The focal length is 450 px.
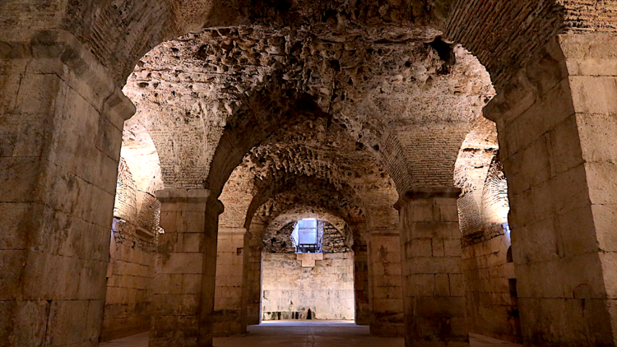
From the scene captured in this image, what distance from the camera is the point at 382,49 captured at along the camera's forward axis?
19.0 feet

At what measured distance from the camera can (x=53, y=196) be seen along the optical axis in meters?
2.69

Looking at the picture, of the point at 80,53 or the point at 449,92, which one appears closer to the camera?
the point at 80,53

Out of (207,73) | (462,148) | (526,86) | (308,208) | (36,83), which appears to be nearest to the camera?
(36,83)

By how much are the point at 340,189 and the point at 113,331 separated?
20.8 ft

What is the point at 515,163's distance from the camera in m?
3.52

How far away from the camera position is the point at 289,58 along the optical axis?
20.1ft

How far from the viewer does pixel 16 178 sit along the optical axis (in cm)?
257

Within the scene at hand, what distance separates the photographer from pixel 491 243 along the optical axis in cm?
1005

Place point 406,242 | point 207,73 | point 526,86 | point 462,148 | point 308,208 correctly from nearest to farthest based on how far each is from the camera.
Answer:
point 526,86 → point 207,73 → point 406,242 → point 462,148 → point 308,208

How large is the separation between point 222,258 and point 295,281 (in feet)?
29.1

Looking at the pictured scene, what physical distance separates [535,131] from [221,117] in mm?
4912

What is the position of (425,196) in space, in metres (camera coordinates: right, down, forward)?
(1.88, 0.38, 7.13)

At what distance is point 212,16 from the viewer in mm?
4570

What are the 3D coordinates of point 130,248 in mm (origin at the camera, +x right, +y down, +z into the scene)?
(-4160, 1758, 10398)

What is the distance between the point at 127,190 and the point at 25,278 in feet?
26.4

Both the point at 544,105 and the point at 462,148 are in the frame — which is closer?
the point at 544,105

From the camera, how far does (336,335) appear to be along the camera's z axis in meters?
10.4

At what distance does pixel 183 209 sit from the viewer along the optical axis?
23.2 ft

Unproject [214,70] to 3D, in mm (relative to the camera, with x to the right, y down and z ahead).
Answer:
(-1314, -1440, 6211)

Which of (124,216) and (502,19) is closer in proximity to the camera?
(502,19)

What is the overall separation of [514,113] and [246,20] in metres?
2.97

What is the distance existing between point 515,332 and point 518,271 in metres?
6.56
